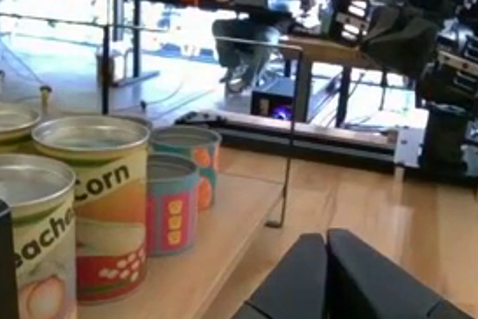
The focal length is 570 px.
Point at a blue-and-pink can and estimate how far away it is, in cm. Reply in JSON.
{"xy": [172, 170], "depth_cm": 42.1}
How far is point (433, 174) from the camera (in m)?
0.726
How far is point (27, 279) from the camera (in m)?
0.252
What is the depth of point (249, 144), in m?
0.790
